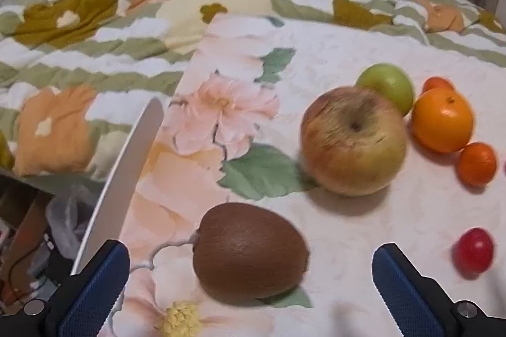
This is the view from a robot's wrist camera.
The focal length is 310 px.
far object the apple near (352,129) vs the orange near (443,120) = The orange.
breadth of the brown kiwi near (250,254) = 62 millimeters.
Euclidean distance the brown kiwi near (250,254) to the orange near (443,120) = 180 millimeters.
